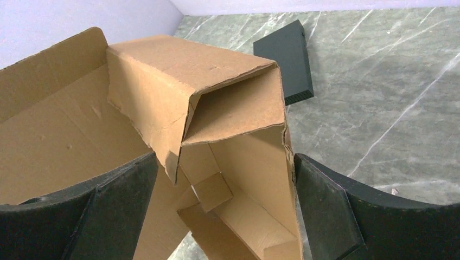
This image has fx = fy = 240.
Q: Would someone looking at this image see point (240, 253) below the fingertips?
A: yes
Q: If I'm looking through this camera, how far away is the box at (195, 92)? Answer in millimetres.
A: 134
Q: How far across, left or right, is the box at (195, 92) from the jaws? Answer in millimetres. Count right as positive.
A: -16
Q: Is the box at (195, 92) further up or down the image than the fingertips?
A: up
